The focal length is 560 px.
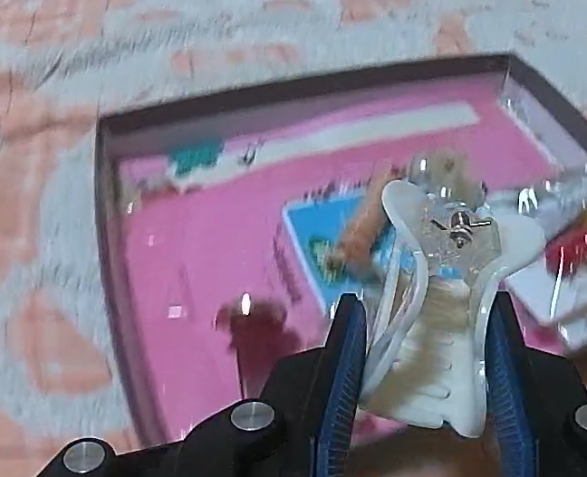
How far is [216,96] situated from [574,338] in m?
0.250

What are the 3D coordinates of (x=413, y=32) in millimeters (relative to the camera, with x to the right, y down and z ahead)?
(103, -185, 467)

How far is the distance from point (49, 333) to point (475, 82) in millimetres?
332

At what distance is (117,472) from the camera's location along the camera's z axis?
0.077 m

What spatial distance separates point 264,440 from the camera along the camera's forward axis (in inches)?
3.15

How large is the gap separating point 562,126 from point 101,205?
11.84 inches

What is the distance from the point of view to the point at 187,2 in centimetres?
49.2

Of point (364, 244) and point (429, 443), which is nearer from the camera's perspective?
point (429, 443)

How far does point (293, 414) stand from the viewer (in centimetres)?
8.7

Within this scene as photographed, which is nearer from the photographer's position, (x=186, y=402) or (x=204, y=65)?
(x=186, y=402)

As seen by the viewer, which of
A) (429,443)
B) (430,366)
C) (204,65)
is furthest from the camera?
(204,65)

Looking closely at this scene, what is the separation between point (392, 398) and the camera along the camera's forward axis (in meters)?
0.121

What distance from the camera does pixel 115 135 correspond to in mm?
331

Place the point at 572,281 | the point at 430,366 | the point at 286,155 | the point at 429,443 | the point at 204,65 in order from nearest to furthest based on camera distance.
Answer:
1. the point at 430,366
2. the point at 429,443
3. the point at 572,281
4. the point at 286,155
5. the point at 204,65

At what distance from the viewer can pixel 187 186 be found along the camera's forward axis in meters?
0.332

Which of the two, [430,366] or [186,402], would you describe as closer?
[430,366]

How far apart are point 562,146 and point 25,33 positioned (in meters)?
0.468

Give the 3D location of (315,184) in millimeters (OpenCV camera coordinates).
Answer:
(13, -32, 332)

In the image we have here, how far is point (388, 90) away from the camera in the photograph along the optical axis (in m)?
0.373

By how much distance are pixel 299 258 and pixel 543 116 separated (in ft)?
0.691

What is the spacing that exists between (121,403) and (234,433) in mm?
189

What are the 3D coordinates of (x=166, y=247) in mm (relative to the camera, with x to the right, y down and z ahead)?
(-70, 6, 302)

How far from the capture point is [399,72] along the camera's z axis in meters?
0.368
